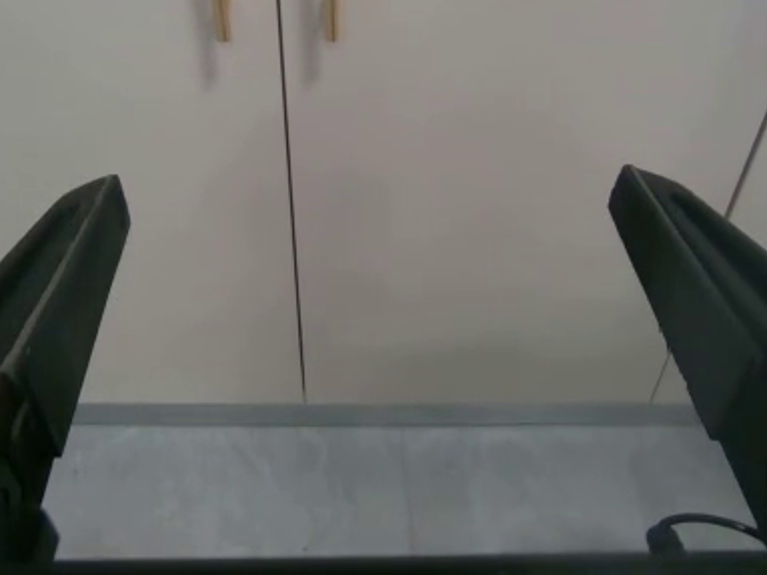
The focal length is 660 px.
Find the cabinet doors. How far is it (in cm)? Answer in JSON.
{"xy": [489, 115], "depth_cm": 49.3}
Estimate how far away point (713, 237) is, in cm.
10.1
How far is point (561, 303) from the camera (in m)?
0.610
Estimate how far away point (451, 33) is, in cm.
45.6
